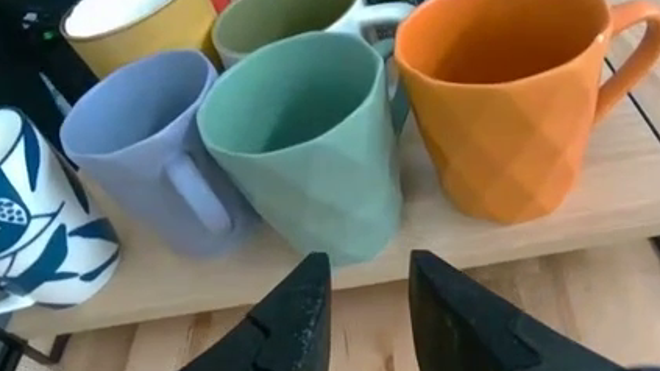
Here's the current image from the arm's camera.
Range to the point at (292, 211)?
Along the camera's viewing axis, the point at (292, 211) is 23.4 cm out.
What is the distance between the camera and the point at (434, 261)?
The depth of the point at (434, 261) is 10.0 cm.
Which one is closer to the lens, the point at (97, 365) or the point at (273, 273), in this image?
Measured from the camera, the closer of the point at (97, 365) and the point at (273, 273) is the point at (273, 273).
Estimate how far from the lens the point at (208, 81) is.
The point at (208, 81) sits 25.5 cm from the camera.
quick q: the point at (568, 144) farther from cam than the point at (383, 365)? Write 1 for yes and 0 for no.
0
